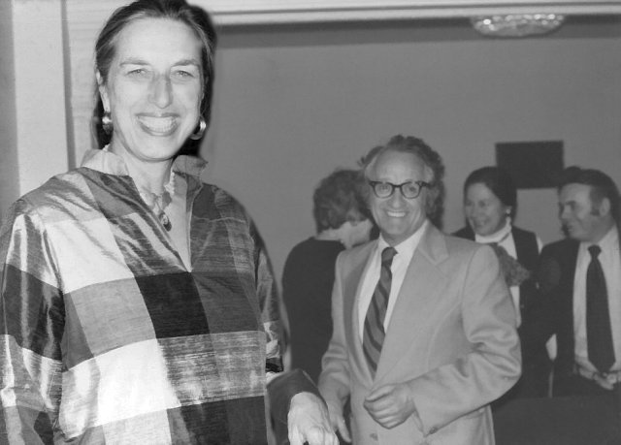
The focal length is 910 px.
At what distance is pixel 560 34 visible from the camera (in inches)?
133

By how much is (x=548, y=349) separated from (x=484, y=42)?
1.18 m

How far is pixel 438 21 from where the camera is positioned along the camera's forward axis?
3107 mm

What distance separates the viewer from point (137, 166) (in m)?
1.50

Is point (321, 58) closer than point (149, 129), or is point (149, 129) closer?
point (149, 129)

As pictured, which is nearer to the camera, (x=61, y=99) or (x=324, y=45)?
(x=61, y=99)

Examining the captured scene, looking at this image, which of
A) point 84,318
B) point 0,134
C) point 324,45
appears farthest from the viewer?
point 324,45

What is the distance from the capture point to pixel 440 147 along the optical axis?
3.46 metres

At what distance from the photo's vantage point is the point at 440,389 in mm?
2447

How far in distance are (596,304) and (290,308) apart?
1.08 meters

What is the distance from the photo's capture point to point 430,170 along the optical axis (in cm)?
268

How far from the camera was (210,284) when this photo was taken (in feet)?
4.83

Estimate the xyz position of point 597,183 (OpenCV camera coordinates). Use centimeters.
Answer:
(106, -14, 337)

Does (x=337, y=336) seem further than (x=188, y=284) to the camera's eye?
Yes

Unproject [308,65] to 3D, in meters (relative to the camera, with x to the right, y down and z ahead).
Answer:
(-0.01, -0.66, 3.81)

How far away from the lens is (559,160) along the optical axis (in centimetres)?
353

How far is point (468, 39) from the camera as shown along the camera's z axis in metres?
3.45

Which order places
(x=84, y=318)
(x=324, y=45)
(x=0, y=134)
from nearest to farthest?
(x=84, y=318) < (x=0, y=134) < (x=324, y=45)

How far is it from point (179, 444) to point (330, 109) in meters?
2.74

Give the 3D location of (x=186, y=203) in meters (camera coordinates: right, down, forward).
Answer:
(-0.21, -0.03, 1.55)

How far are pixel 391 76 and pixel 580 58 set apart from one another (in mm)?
744

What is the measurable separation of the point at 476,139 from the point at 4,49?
5.90 feet

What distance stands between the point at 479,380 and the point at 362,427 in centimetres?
35
